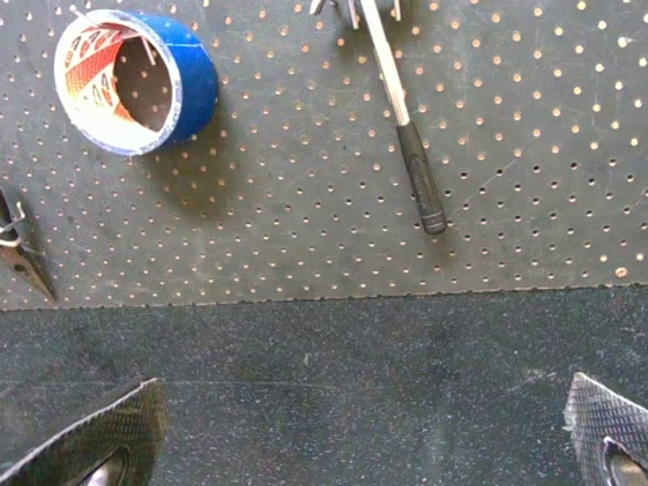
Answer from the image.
Q: Quick one: fingertip distance to the pegboard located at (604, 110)? Give it in meters. Leave out the unit.
A: 0.281
Q: Report the horizontal and vertical correction that brings the gripper in line with the tape roll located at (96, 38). Give it in meters.
A: left 0.181, up 0.058
Q: Along the gripper's axis, how far is the tape roll ahead of the jaws? Give it in meters. Leave out the unit.
A: 0.241
